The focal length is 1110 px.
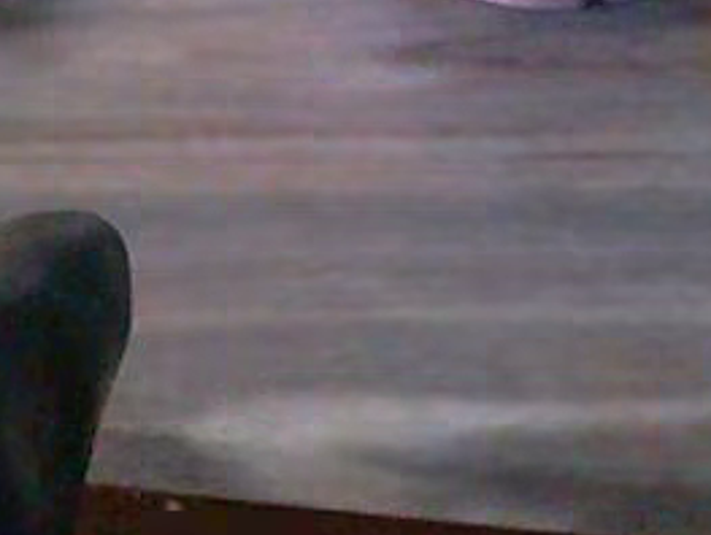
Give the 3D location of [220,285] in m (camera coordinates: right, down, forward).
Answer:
(-0.023, 0.003, 0.190)

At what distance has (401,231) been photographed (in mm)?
198

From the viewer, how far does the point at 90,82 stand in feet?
0.82

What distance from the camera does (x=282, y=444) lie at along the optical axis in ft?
0.54

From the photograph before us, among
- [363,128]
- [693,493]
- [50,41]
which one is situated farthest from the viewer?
[50,41]

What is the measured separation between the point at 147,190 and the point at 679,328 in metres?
0.10

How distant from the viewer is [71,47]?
26.3 centimetres

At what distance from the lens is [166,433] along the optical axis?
0.551 feet

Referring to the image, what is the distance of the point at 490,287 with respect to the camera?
0.606ft

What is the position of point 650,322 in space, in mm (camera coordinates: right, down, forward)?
(48, 9, 176)

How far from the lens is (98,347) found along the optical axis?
94mm

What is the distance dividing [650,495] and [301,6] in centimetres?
16.3

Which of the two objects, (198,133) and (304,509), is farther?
(198,133)

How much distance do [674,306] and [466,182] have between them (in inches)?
1.95

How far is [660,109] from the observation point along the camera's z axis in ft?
0.74

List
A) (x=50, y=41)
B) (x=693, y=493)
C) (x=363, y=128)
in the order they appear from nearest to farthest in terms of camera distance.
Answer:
(x=693, y=493) → (x=363, y=128) → (x=50, y=41)

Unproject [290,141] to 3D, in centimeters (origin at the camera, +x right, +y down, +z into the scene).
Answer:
(-1.3, -2.6, 22.5)

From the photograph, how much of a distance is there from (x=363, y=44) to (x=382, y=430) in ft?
0.40

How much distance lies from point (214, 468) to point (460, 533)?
3.8cm

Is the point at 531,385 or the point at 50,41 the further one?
the point at 50,41

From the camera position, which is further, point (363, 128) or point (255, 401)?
point (363, 128)

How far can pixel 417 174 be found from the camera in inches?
8.39

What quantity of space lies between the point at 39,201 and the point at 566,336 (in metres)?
0.10
